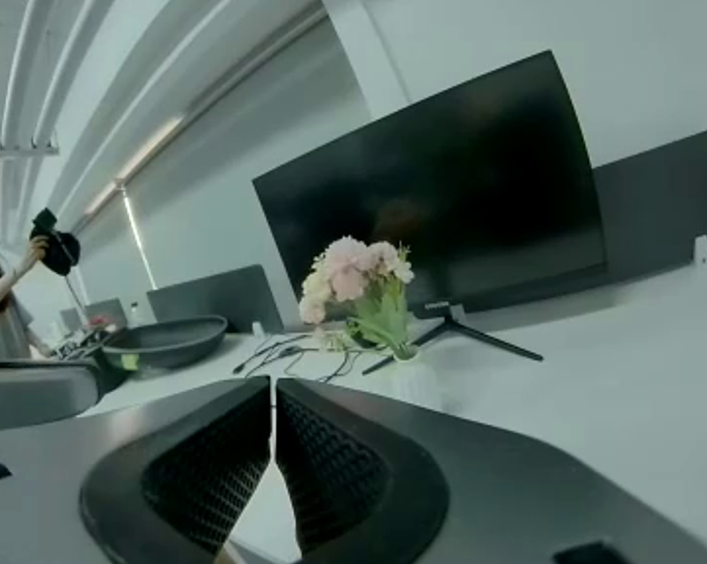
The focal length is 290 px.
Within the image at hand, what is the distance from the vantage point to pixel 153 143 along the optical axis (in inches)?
47.00

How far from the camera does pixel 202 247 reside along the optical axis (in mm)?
1315

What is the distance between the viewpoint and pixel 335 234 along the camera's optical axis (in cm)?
57.7

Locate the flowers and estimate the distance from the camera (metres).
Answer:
(357, 281), 0.373 metres

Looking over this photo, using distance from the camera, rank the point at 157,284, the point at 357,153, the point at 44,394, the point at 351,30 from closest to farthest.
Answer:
1. the point at 44,394
2. the point at 357,153
3. the point at 351,30
4. the point at 157,284

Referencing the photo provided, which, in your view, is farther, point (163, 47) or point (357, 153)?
point (163, 47)

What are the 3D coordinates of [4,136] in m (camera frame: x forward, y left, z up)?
(0.674, 1.636, 0.645)

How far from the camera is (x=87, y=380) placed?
4.35 inches

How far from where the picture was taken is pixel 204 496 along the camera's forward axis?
0.230 feet

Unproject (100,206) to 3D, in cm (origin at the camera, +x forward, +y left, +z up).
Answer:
(164.9, 187.8, 51.7)

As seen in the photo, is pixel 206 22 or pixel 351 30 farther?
pixel 206 22

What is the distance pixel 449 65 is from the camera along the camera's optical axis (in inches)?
22.30

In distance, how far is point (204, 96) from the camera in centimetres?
99.3

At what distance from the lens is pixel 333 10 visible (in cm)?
57.8

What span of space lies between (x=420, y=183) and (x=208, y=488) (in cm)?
49.7

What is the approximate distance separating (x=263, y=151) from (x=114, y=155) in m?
1.020

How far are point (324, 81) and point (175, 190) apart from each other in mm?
960

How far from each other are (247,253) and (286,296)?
0.266 meters
